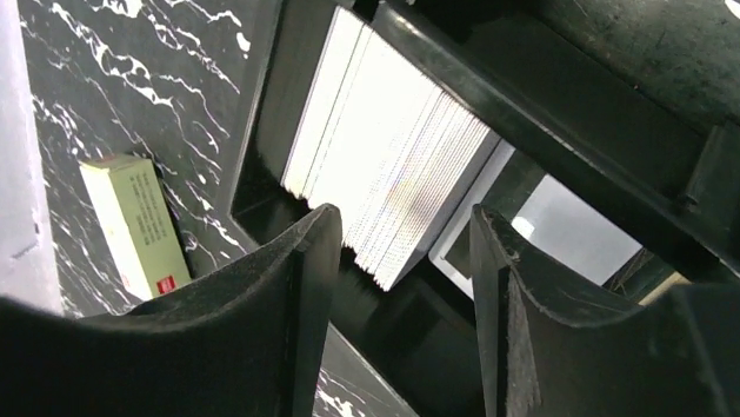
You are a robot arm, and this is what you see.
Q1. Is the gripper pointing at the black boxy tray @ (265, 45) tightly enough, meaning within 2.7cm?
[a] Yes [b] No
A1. b

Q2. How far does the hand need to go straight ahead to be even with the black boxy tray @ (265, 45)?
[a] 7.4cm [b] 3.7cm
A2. b

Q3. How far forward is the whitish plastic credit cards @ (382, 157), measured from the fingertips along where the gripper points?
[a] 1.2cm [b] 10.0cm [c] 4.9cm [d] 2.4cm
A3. d

